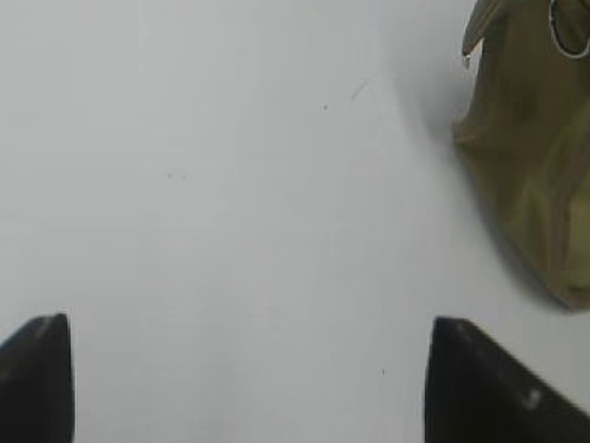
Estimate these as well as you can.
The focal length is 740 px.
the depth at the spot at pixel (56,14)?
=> Maybe 56.5cm.
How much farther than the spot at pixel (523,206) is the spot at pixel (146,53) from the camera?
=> 10.5cm more distance.
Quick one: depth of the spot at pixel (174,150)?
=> The spot at pixel (174,150) sits about 48.1cm away.
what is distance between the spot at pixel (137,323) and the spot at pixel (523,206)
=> Just about 22.8cm.
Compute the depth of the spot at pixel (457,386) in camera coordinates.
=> That's 10.8cm.
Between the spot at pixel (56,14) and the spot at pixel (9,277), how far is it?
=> About 25.2cm.
